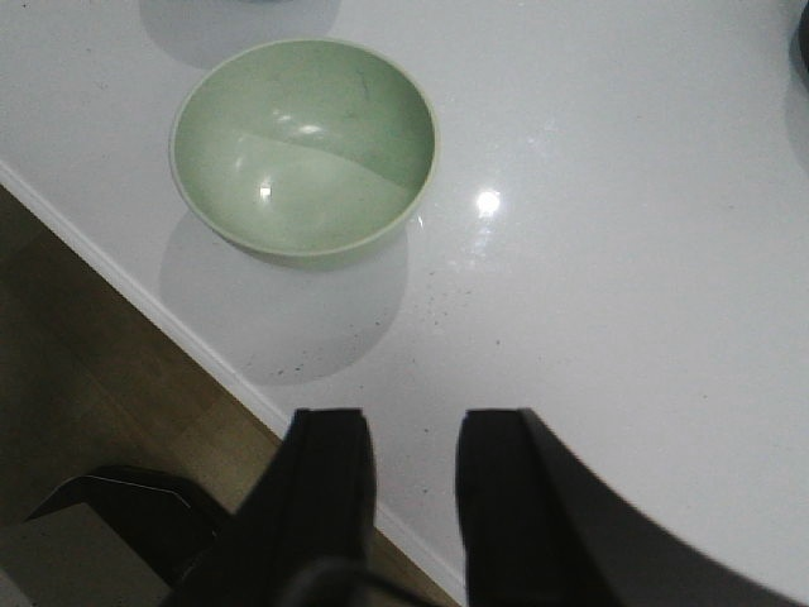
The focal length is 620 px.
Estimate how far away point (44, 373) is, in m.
1.045
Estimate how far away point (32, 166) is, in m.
0.368
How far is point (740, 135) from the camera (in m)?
0.399
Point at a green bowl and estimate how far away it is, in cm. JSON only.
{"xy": [305, 139], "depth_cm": 37.0}
